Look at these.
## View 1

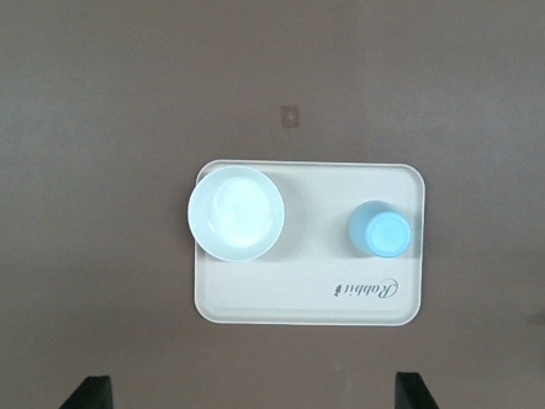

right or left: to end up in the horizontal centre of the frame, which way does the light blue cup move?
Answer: left
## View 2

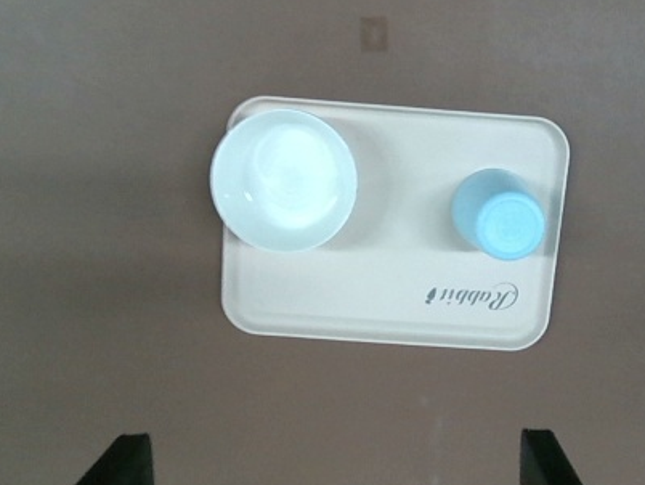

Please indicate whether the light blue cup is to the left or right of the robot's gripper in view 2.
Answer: right
